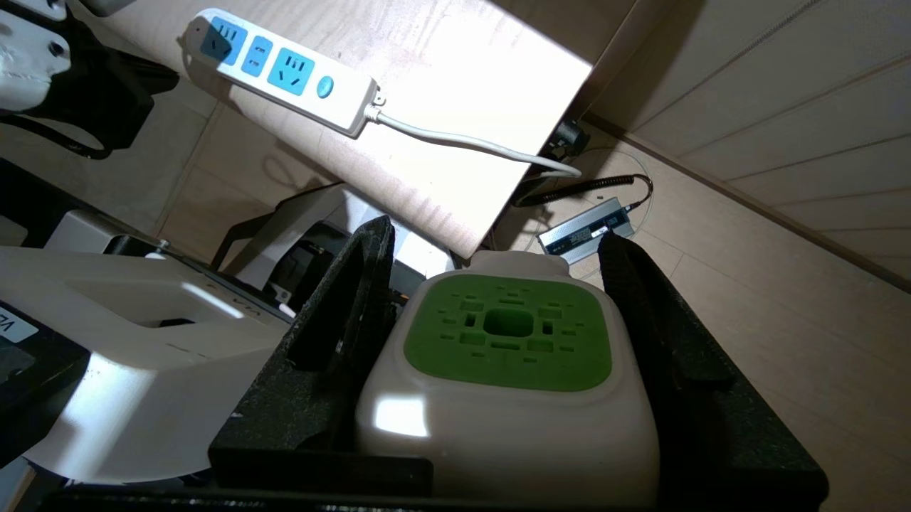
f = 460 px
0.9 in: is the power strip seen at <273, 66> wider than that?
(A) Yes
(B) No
(A)

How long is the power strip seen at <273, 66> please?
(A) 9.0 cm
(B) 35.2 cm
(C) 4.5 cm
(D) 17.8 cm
(D)

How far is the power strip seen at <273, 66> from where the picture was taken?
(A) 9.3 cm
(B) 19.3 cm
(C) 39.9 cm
(C)

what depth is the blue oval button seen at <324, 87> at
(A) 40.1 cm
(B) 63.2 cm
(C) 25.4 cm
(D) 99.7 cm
(A)

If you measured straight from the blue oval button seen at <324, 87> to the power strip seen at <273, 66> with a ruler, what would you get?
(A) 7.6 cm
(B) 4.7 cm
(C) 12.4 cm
(B)

